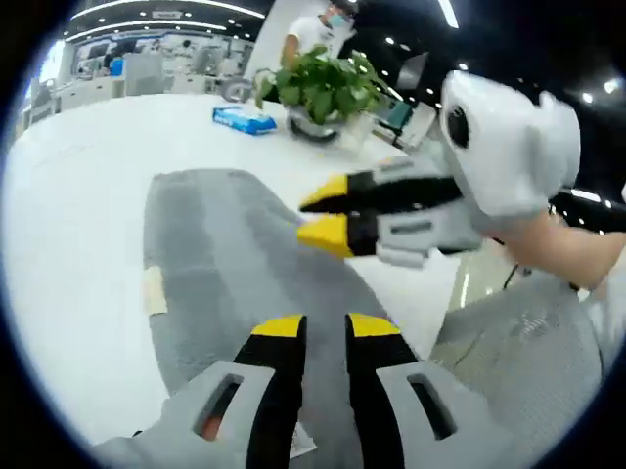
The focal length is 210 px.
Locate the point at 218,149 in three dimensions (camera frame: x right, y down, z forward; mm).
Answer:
(-188, -143, 331)

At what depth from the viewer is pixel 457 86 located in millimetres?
71

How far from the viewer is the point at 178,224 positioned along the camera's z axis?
17.4 centimetres

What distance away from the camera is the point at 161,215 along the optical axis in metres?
0.172

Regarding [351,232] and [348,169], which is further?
[348,169]

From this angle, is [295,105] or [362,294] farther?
[295,105]

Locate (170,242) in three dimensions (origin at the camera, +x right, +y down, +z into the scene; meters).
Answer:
(-0.139, 0.014, 0.156)

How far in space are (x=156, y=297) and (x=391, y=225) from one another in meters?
0.168

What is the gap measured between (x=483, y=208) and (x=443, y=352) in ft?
0.671

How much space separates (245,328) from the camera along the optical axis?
13.2cm

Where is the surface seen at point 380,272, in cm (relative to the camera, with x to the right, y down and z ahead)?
(7.5, 5.5, 24.7)

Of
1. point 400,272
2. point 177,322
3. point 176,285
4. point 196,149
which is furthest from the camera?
point 196,149

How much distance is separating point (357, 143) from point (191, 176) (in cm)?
52.1

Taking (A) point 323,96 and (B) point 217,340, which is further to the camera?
(A) point 323,96

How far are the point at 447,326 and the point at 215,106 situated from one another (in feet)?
2.928

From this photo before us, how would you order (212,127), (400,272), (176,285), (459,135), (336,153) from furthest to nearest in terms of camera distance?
1. (336,153)
2. (212,127)
3. (400,272)
4. (176,285)
5. (459,135)

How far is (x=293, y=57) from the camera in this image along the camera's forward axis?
1.502 ft

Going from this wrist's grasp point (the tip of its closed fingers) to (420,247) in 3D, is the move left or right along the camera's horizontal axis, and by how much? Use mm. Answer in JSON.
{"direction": "right", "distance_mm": 60}

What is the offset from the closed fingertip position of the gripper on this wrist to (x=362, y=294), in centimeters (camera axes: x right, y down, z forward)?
(4.3, 1.4, 6.7)

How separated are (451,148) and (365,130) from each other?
558 mm

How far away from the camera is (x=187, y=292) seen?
13.1 cm

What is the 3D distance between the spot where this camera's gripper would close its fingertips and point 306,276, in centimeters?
6.6

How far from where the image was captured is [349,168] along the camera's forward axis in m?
0.523

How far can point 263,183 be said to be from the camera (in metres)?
0.295

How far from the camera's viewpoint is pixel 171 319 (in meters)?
0.109

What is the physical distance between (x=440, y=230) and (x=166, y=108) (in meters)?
0.740

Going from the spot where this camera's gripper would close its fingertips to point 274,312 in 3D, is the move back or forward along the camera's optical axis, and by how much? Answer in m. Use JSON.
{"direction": "forward", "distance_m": 0.025}
